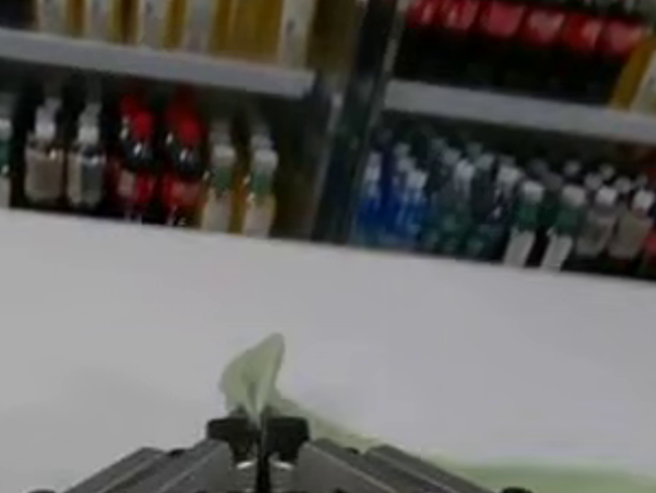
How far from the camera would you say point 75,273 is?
1.163ft

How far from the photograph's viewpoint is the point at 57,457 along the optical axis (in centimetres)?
25.2

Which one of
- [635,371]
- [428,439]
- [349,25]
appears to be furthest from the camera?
[349,25]

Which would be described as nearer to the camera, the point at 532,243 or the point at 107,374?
the point at 107,374

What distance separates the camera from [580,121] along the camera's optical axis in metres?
1.270

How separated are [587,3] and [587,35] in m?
0.050

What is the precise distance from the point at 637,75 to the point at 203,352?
1168 millimetres

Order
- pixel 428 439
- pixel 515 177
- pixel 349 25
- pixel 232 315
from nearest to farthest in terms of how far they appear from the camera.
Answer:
1. pixel 428 439
2. pixel 232 315
3. pixel 349 25
4. pixel 515 177

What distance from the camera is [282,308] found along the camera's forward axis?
0.378m

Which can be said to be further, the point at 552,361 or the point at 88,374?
the point at 552,361

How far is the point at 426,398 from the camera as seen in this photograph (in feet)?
1.128

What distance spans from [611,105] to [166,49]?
76.8 centimetres

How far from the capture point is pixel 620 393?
15.31 inches

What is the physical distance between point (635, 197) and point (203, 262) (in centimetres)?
119.0

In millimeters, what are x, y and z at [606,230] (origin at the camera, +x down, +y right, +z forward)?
(-29, 488, 1379)

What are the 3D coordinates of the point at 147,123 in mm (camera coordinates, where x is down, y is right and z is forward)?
(-198, -294, 1131)

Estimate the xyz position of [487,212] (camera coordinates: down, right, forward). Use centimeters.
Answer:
(-5.9, 27.1, 132.5)

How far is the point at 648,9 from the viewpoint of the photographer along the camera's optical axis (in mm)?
1256

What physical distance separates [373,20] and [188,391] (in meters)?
0.830

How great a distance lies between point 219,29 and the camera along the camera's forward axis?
1092 mm

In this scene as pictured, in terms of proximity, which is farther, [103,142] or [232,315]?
[103,142]

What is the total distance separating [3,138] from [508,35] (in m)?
0.818

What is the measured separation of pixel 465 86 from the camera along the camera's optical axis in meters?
1.218
